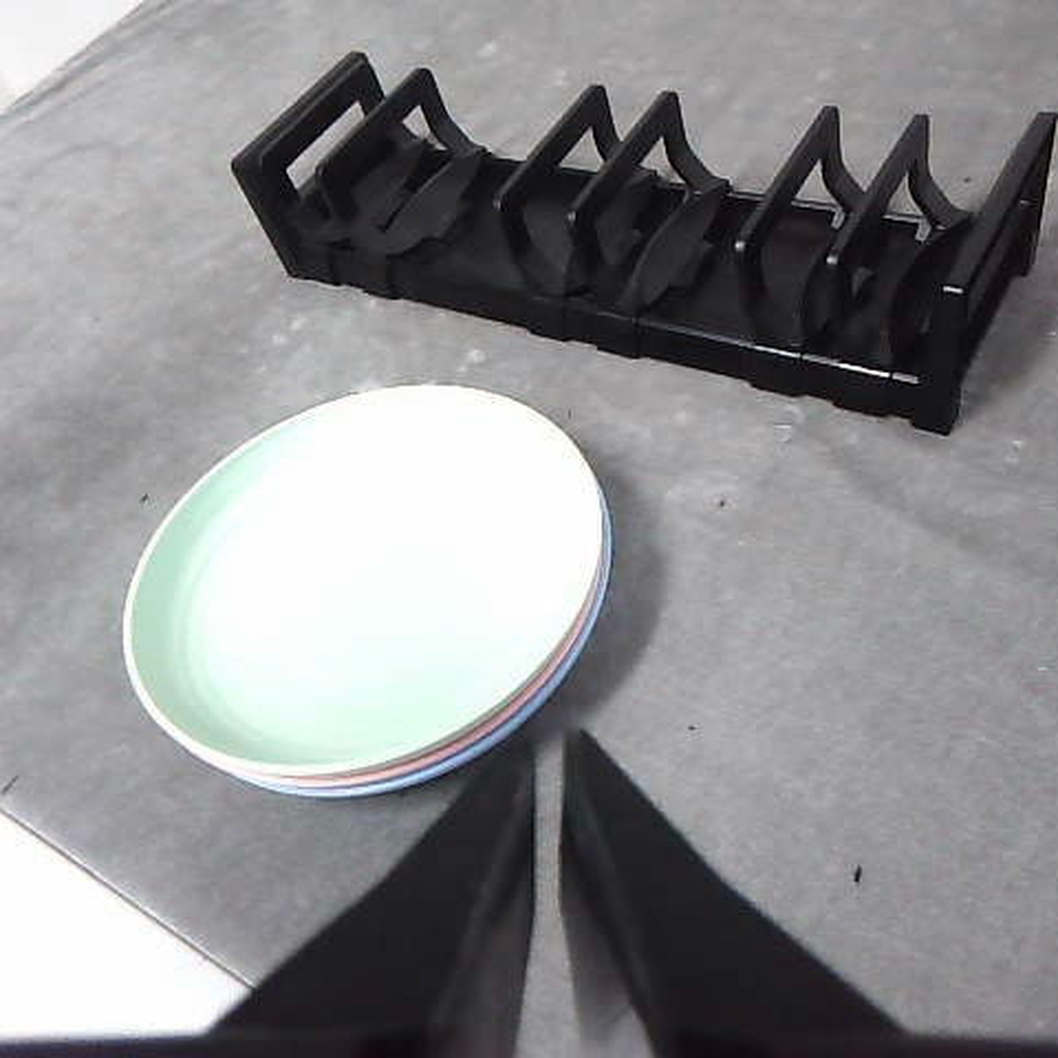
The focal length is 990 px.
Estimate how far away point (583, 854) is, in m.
0.098
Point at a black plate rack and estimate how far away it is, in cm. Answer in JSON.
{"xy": [895, 314], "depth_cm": 44.3}
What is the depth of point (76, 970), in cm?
37.1
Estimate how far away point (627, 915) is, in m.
0.080
